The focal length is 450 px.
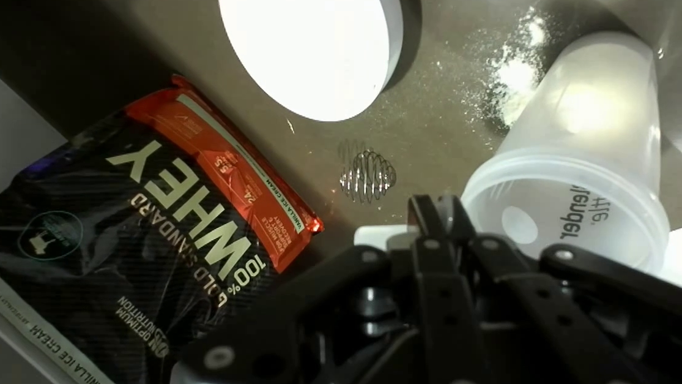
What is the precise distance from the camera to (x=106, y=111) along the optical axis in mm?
676

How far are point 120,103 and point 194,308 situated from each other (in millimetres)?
360

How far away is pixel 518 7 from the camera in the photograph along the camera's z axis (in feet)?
1.067

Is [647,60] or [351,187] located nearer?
[647,60]

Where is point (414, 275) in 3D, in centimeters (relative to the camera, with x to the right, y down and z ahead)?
(1.8, 2.0, 10.8)

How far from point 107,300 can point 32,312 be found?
60mm

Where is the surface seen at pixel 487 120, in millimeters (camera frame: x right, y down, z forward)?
(130, -63, 392)

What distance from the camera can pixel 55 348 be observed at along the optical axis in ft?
1.386

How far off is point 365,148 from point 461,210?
32.7 cm

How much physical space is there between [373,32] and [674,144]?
0.771ft

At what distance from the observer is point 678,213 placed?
34.6cm

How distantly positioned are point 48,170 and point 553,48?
1.543 ft

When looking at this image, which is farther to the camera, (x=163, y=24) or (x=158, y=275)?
(x=163, y=24)

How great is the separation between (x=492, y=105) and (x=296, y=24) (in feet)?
0.585

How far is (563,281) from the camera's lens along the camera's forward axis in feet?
0.372

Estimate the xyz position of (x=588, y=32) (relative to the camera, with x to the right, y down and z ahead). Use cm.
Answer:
(17.5, -11.3, 30.9)

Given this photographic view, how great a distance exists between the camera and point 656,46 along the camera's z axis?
290mm

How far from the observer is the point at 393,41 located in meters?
0.329

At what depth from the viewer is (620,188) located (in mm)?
171

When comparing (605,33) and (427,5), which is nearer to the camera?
(605,33)

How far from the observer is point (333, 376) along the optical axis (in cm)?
11.0

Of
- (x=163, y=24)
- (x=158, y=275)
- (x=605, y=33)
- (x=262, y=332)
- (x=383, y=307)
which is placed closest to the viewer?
(x=262, y=332)

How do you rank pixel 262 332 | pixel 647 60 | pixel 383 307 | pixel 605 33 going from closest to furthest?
1. pixel 262 332
2. pixel 383 307
3. pixel 647 60
4. pixel 605 33
